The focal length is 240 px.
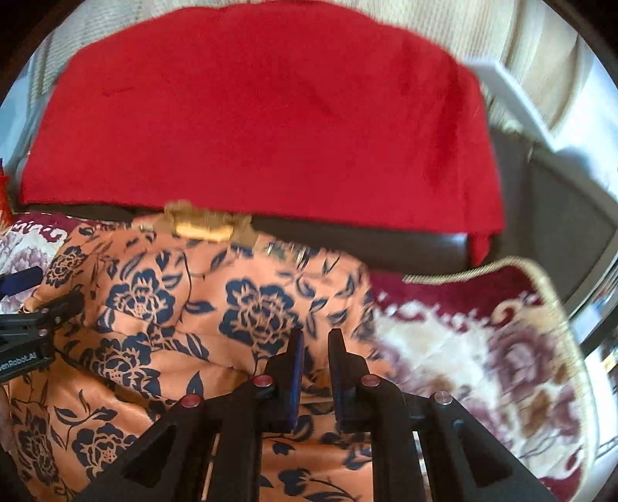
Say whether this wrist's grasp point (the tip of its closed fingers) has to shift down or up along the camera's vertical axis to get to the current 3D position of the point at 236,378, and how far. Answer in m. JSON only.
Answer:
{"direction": "down", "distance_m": 0.044}

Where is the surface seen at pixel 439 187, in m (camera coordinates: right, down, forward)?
(0.190, -0.121, 0.301)

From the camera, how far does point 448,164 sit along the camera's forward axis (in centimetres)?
28.9

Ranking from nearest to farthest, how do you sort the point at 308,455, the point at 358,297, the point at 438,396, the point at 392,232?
the point at 438,396
the point at 308,455
the point at 358,297
the point at 392,232

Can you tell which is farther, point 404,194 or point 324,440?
point 404,194

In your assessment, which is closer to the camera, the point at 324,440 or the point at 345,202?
the point at 324,440

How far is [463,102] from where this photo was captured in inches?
9.76

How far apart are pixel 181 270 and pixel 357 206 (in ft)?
0.752

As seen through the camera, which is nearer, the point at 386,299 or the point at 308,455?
the point at 308,455

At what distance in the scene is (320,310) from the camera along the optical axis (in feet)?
0.696

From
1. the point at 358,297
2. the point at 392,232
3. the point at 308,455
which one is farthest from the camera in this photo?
the point at 392,232

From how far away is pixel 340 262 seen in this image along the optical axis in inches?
10.12

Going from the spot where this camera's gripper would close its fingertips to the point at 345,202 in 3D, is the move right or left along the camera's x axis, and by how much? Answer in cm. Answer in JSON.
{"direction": "right", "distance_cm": 4.3}

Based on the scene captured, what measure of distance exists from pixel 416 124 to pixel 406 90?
0.183 ft

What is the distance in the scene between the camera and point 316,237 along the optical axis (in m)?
0.316

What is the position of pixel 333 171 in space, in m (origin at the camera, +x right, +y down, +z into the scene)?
(0.027, -0.126, 0.287)

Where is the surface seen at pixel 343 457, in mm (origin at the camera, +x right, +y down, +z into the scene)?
(21, 127, 121)

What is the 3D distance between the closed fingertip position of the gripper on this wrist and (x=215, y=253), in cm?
14.1

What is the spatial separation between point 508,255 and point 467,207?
15.1 cm

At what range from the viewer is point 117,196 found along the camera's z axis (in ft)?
0.865

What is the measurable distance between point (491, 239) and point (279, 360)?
430mm

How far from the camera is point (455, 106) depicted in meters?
0.254

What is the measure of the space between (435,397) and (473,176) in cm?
37.2

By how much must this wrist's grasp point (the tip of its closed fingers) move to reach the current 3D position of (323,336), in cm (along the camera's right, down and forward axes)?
(0.8, 2.1, 6.5)

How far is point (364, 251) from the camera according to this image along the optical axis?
32.9cm

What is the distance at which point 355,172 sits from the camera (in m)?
0.289

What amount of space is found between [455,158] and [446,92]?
0.113 meters
